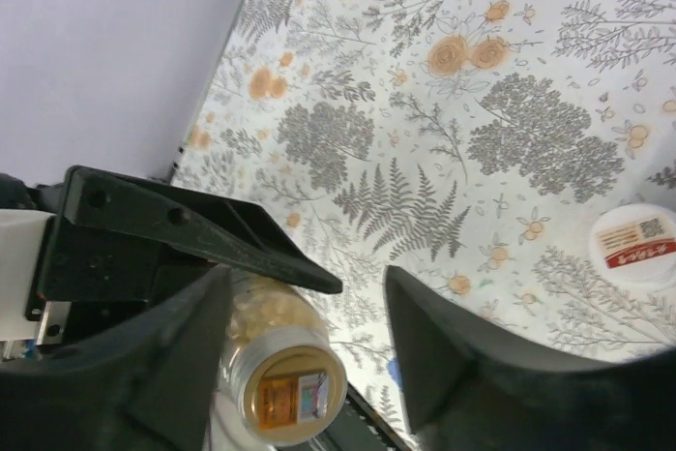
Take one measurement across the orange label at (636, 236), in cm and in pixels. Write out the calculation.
True size ≈ 1.9 cm
Opposite edges: (632, 223), (643, 260)
Size in pixels = √((643 - 632)² + (260 - 223)²) = 39 px
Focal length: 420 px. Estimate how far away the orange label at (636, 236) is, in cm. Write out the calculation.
Distance from the camera = focal length · true size / size in pixels = 420 · 1.9 / 39 = 20.5 cm
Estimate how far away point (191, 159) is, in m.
0.693
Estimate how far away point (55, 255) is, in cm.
17.7
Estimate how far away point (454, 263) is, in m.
0.382
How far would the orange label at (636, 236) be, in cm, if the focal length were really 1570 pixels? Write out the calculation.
Distance from the camera = focal length · true size / size in pixels = 1570 · 1.9 / 39 = 76.5 cm
